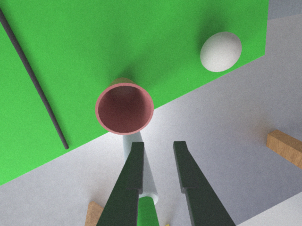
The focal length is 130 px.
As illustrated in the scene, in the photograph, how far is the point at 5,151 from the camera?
214mm

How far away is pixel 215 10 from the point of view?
19.5 centimetres

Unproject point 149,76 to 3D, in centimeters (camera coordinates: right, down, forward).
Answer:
(-0.3, -6.3, 21.6)

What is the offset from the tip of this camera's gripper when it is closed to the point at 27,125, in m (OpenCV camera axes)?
(-0.207, -0.004, 0.109)

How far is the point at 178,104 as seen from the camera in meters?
1.09

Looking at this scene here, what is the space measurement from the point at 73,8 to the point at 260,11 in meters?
0.29

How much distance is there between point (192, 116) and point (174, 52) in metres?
1.05

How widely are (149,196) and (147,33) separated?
1.236 feet

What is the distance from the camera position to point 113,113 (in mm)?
182

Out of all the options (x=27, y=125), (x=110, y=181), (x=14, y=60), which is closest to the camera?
(x=14, y=60)

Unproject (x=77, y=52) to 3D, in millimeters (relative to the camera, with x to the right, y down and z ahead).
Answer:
(-104, -86, 177)

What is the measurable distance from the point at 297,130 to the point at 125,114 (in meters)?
2.62

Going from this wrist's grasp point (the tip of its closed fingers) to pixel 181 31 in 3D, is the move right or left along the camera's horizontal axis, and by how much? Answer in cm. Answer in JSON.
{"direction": "right", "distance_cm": 4.2}

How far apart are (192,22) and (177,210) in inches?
95.99

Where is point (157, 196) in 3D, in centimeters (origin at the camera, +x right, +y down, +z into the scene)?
(1.8, 23.4, 35.0)

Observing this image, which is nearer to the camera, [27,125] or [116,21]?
[116,21]

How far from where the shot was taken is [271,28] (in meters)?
0.98

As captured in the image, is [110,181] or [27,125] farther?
[110,181]

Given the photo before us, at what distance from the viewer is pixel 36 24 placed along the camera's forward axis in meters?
0.15

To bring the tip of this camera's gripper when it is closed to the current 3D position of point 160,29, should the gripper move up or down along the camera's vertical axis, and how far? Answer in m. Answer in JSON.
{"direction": "up", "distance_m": 0.150}

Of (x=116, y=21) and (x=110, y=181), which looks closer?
(x=116, y=21)

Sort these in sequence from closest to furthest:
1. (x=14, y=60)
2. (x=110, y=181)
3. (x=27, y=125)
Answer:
1. (x=14, y=60)
2. (x=27, y=125)
3. (x=110, y=181)

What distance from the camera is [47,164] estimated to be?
1047 mm

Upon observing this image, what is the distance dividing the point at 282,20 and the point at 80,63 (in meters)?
1.53

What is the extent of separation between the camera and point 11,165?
0.748 feet

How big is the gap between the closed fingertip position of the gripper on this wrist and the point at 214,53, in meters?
0.16

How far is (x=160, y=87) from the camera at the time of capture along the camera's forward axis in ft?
0.75
